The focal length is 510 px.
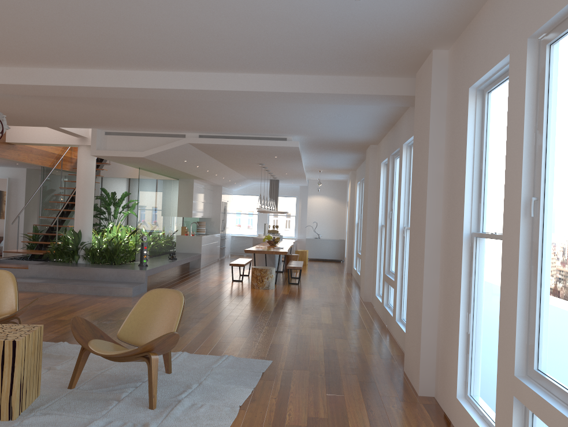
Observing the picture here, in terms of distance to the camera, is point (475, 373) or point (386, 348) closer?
point (475, 373)

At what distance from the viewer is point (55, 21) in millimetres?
3894

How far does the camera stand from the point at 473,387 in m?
3.41

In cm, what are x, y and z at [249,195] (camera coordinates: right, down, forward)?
(-122, -65, 1835)

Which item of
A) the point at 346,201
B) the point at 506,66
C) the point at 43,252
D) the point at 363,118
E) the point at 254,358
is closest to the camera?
the point at 506,66

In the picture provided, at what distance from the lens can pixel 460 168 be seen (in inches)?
144

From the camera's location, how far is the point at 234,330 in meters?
6.21

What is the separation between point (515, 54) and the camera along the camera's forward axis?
271 centimetres

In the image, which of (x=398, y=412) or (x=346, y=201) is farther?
(x=346, y=201)

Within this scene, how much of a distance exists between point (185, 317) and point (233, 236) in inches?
452

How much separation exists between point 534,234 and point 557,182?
1.00 ft

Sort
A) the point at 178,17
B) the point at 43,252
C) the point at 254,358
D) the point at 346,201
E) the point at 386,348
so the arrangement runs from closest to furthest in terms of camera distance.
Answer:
the point at 178,17
the point at 254,358
the point at 386,348
the point at 43,252
the point at 346,201

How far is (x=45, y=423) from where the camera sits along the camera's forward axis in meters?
3.27

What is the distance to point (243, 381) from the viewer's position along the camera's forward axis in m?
4.30

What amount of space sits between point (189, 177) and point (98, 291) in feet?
16.3

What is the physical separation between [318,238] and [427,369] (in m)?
13.1

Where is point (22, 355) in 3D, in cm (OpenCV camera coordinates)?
(-172, 94, 338)

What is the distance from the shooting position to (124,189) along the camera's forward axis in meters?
14.0

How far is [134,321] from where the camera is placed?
4.25 m

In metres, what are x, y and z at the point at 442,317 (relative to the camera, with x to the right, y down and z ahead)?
(1.23, 0.81, 3.97)

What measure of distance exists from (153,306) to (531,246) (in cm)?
298

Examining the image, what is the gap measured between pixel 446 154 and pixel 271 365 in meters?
2.47

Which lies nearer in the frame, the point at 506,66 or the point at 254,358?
the point at 506,66
